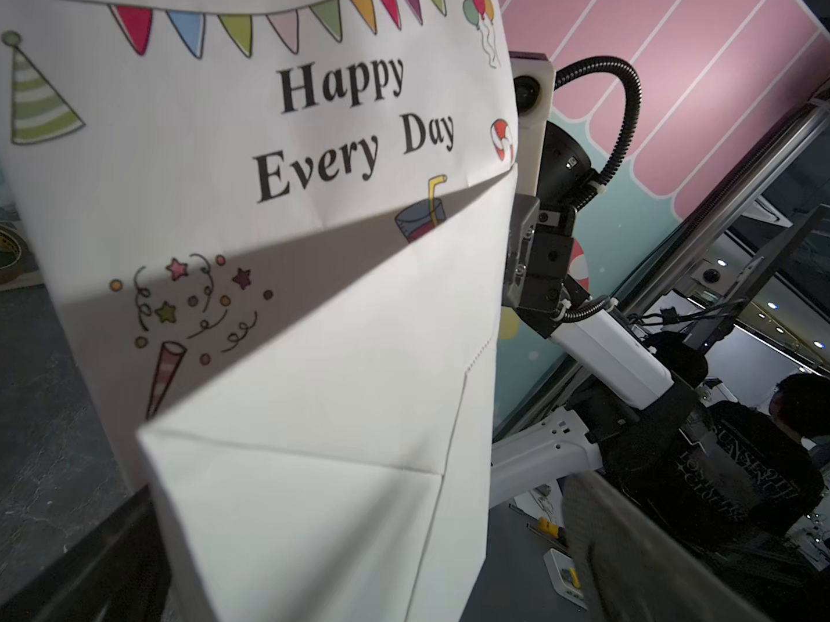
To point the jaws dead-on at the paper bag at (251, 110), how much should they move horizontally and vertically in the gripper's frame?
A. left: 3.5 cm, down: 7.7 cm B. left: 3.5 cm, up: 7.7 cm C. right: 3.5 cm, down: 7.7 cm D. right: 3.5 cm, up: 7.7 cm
B
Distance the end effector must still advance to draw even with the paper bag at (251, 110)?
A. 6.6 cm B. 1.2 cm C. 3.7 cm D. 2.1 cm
A
